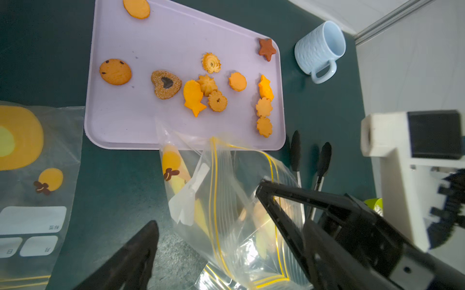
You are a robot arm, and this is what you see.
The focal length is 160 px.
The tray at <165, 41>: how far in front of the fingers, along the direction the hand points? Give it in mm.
290 mm

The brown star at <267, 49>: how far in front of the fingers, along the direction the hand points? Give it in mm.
383 mm

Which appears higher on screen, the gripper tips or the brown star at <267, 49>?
the brown star at <267, 49>

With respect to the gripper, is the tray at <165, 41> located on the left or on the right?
left

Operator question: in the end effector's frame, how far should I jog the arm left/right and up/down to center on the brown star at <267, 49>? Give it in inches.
3.6 in to the right, 3.6 in up

